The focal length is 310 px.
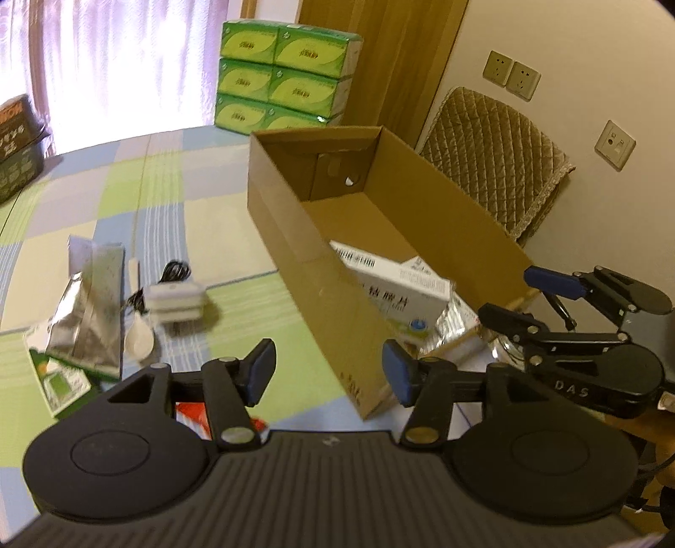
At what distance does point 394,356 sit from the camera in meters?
0.122

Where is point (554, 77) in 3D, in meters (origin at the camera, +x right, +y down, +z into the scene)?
(0.541, -0.466, 0.509)

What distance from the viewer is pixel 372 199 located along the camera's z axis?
0.522m

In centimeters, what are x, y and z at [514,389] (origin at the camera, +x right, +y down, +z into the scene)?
(5.7, 3.7, 8.0)

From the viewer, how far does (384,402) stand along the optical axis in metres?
0.245

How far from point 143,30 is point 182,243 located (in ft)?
4.075

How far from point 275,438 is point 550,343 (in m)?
0.161

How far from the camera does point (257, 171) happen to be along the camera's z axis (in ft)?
1.192

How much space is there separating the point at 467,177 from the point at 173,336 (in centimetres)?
77.9

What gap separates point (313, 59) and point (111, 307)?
49.5 centimetres

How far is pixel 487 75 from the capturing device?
671 mm

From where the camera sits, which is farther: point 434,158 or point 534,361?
point 434,158

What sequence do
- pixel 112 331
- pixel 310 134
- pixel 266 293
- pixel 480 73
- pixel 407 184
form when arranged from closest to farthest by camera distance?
1. pixel 112 331
2. pixel 266 293
3. pixel 310 134
4. pixel 407 184
5. pixel 480 73

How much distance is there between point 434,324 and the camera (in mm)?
281

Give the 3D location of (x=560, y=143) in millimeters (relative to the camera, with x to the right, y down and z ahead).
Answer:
(551, -302, 562)

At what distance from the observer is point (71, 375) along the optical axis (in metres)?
0.206

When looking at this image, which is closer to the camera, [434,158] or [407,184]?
[407,184]

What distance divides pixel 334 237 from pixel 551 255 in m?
0.603

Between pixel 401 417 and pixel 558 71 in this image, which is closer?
pixel 401 417

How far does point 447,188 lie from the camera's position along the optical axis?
1.231 ft

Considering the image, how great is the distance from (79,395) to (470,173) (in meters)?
0.899

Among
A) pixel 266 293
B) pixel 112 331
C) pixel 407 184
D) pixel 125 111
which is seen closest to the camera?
pixel 112 331

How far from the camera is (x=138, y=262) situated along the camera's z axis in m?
0.342
